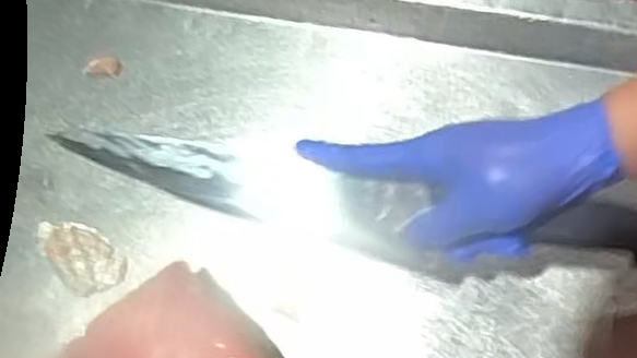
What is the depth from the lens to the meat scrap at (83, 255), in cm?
54.4
